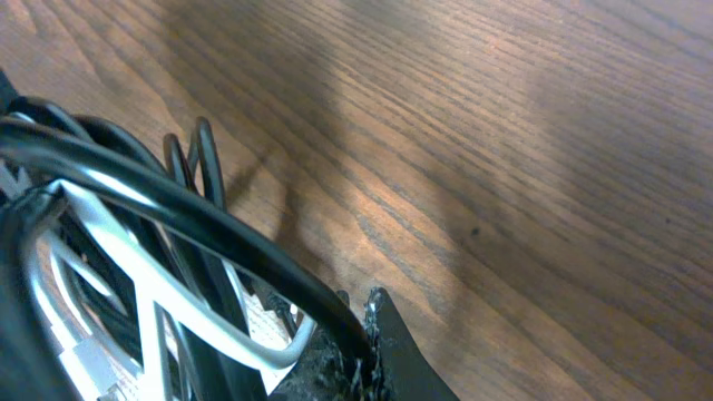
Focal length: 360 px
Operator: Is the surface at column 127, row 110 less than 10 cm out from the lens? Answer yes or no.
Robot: no
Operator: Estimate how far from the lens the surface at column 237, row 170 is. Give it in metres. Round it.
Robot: around 0.21 m
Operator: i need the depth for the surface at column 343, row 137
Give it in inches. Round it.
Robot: around 8 in
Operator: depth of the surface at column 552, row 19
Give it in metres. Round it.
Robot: around 0.21 m
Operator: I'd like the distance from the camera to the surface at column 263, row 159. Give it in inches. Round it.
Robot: around 8 in
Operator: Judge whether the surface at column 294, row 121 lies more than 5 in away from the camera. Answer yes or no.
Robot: yes
